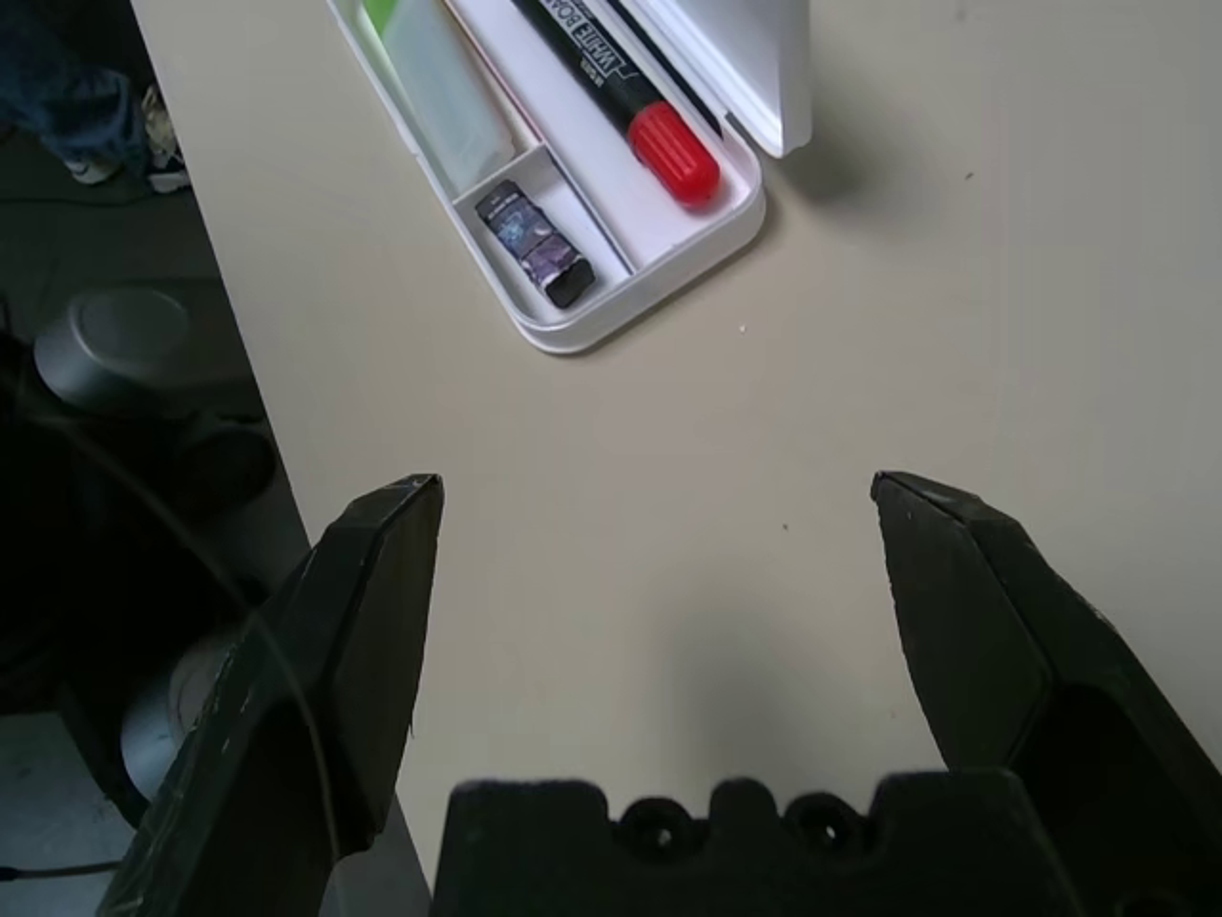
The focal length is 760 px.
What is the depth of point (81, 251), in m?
1.352
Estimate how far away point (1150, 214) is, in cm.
20.0
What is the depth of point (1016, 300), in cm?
20.3
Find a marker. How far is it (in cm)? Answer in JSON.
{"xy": [621, 90], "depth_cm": 23.7}
